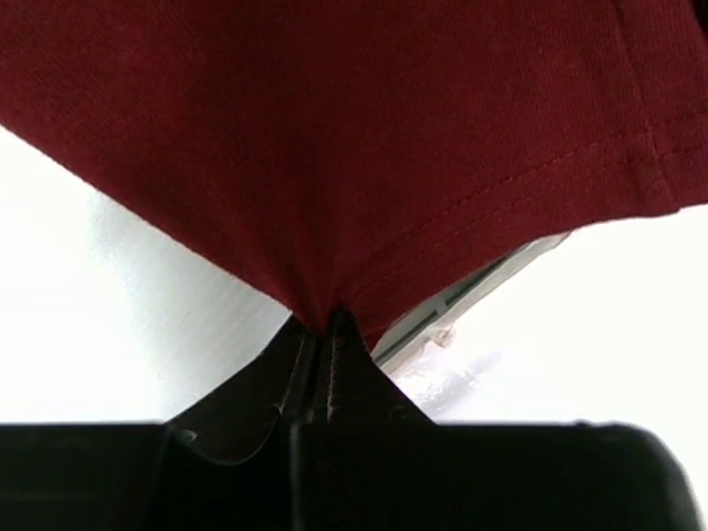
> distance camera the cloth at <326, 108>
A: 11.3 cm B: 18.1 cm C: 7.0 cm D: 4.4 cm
A
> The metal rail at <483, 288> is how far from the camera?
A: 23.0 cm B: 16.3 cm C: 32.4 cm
B
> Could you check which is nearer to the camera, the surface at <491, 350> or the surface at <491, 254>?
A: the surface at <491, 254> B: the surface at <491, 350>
A
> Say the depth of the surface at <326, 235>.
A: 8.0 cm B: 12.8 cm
B
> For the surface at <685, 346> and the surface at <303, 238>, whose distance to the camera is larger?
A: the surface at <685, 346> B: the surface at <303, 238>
A
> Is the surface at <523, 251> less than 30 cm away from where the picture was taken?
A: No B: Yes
B
